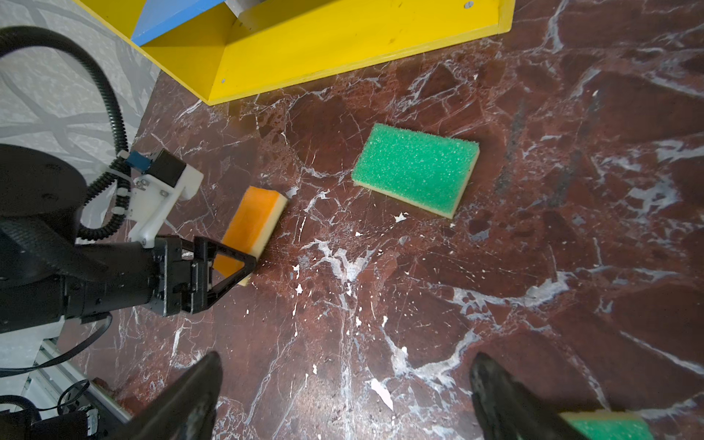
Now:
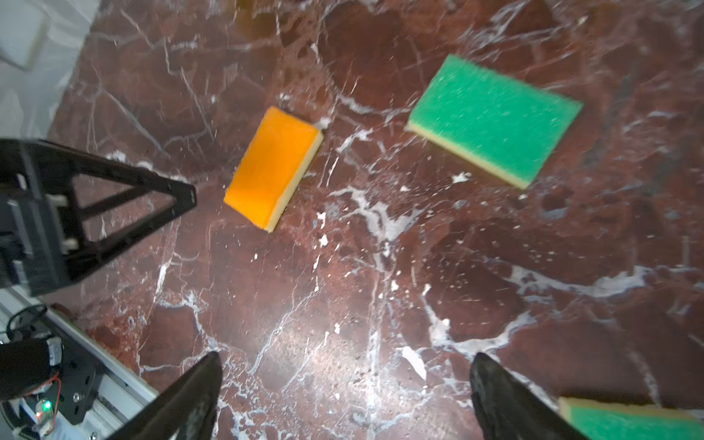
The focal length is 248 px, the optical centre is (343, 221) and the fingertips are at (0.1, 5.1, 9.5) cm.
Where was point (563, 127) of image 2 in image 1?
[468, 163]
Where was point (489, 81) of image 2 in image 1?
[406, 138]
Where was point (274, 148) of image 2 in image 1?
[250, 216]
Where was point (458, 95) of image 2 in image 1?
[384, 153]
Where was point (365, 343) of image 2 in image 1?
[339, 380]
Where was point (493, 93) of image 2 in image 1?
[410, 146]
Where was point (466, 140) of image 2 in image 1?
[395, 187]
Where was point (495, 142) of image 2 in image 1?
[417, 184]
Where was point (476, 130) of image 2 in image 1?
[402, 177]
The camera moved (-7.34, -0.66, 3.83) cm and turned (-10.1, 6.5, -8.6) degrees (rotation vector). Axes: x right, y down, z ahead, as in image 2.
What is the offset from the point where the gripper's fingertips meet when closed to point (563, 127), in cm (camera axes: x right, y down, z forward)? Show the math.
Match in image 1: (468, 163)
Lens distortion: small
With the camera's turn undone = (468, 163) rotated by (10.1, -6.5, 8.6) degrees = (450, 137)
Disparity in x = 450 − 563 = -113 px
Pixels from centre = 450 − 343 = 107 px
Depth = (focal length × move right − pixels from centre × move ahead) / disparity = (248 × (-7.34) − 107 × 3.83) / (-113) = (-1820.32 − 409.81) / (-113) = -2230.13 / (-113) = 19.7 cm
Right of the camera ≈ 17.5 cm
Down from the camera ≈ -7.0 cm
From the fingertips = (right, down, depth) − fingertips = (17.5, -7.0, 19.7) − (0.1, 5.1, 9.5) = (17.4, -12.1, 10.2) cm
Is that point where the fingertips would close? no
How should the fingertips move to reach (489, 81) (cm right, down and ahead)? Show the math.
Match in image 1: (406, 138)
Lens distortion: small
With the camera's turn undone = (406, 138) rotated by (10.1, -6.5, 8.6) degrees = (396, 98)
Disparity in x = 396 − 489 = -93 px
Pixels from centre = 396 − 343 = 53 px
Depth = (focal length × move right − pixels from centre × move ahead) / disparity = (248 × (-7.34) − 53 × 3.83) / (-93) = (-1820.32 − 202.99) / (-93) = -2023.31 / (-93) = 21.8 cm
Right of the camera ≈ 12.9 cm
Down from the camera ≈ -11.6 cm
From the fingertips = (right, down, depth) − fingertips = (12.9, -11.6, 21.8) − (0.1, 5.1, 9.5) = (12.8, -16.7, 12.3) cm
Is that point where the fingertips would close? no
